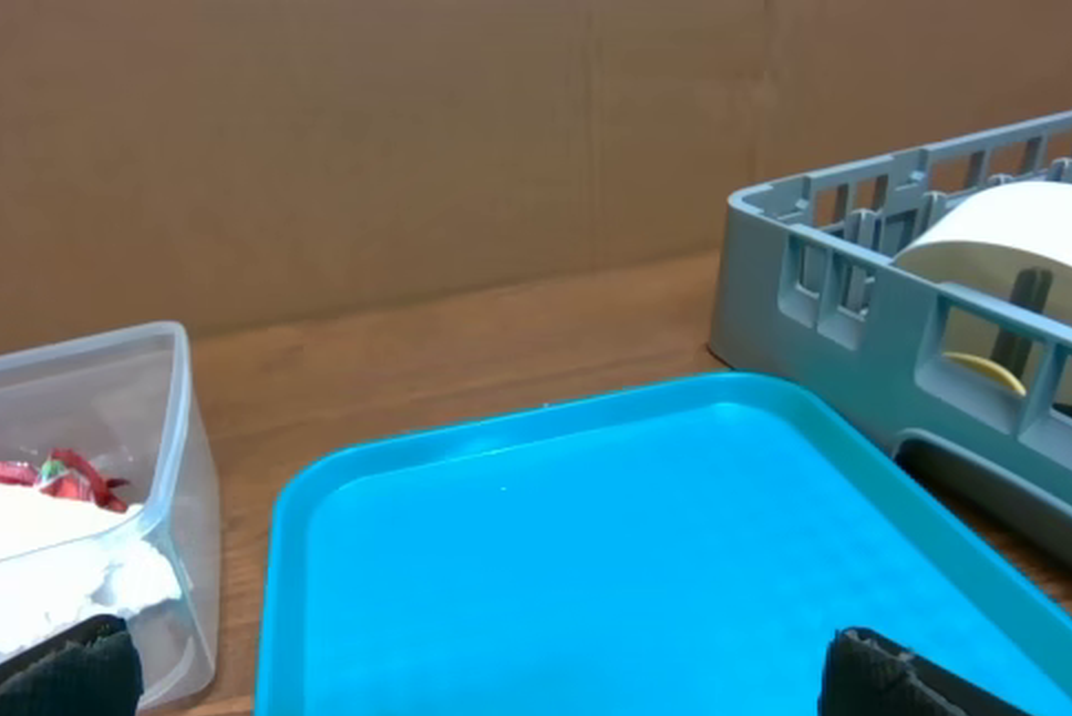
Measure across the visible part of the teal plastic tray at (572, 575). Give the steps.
Actual size ≈ 31.5 cm
Opposite edges: (269, 586), (1033, 586)
Apparent size = 1033 − 269 = 764 px
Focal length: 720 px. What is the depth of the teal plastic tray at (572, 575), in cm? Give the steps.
Distance = focal length × actual size / apparent size = 720 × 31.5 / 764 = 29.7 cm
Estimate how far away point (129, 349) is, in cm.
37.7
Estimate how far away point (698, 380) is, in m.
0.428
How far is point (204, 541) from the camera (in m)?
0.328
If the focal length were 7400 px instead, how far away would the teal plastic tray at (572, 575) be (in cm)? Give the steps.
Distance = focal length × actual size / apparent size = 7400 × 31.5 / 764 = 305.1 cm
